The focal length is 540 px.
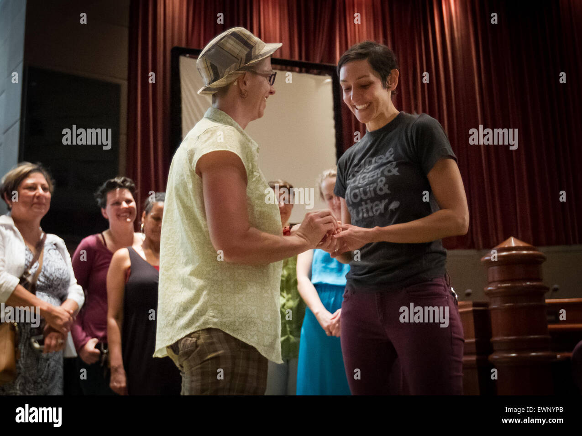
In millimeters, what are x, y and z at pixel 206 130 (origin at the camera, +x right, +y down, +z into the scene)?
(-172, -178, 1106)

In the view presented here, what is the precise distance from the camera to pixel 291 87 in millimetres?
3879

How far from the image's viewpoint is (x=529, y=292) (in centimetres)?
183

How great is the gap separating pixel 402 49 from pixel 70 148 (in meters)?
2.53

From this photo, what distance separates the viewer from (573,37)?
4049 mm

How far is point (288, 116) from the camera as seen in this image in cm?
384

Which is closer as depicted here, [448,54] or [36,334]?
[36,334]

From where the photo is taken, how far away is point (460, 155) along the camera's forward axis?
13.3 ft

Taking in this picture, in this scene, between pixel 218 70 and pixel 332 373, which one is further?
pixel 332 373

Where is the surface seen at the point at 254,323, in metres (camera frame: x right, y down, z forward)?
(-0.07, 0.21, 1.06)

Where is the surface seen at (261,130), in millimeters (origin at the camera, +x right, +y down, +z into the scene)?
(-201, -605, 3749)

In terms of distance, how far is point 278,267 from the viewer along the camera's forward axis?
1.19 meters

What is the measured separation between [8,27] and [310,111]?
6.67ft

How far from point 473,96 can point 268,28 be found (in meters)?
1.60

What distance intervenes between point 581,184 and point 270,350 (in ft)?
11.9

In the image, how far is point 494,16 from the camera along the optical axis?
13.5ft

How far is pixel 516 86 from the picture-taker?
13.4 ft

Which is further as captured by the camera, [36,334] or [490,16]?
[490,16]

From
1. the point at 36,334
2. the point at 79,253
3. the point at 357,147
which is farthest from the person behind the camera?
the point at 79,253

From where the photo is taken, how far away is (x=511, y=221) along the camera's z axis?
3.96m

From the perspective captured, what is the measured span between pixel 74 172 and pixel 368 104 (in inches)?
92.0

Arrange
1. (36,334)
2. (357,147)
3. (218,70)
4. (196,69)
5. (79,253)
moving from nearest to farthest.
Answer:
1. (218,70)
2. (357,147)
3. (36,334)
4. (79,253)
5. (196,69)
